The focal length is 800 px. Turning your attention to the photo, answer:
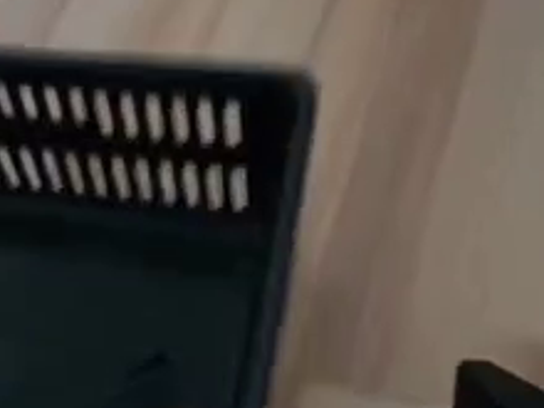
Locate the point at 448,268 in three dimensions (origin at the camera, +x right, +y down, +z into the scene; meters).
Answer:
(0.051, 0.019, 0.233)

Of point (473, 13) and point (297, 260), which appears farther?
point (473, 13)

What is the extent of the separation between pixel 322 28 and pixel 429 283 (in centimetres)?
11.6

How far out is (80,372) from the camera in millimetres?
222

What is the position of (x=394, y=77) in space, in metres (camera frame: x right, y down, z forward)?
(0.042, -0.043, 0.282)

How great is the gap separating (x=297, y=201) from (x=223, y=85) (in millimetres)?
37

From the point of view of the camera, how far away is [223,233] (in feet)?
0.801

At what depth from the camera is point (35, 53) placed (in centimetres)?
21.3

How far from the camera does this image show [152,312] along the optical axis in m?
0.231

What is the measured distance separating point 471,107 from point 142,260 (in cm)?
12.0

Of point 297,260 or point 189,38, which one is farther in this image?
point 189,38

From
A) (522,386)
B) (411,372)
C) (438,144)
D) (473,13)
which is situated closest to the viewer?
(522,386)

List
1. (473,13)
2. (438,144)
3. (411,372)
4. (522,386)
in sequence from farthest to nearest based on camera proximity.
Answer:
(473,13) > (438,144) > (411,372) > (522,386)

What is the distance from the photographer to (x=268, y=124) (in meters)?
0.212

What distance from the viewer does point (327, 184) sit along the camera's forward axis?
25.5cm

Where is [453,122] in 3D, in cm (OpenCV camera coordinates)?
(6.0, -2.6, 26.6)

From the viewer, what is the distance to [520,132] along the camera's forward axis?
0.262 metres

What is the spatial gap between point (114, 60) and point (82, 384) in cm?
8.8

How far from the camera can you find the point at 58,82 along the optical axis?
215 mm

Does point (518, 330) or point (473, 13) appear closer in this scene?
point (518, 330)

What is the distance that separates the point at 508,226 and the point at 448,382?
54 mm

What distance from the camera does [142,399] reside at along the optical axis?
0.290 feet

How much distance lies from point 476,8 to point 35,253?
179mm
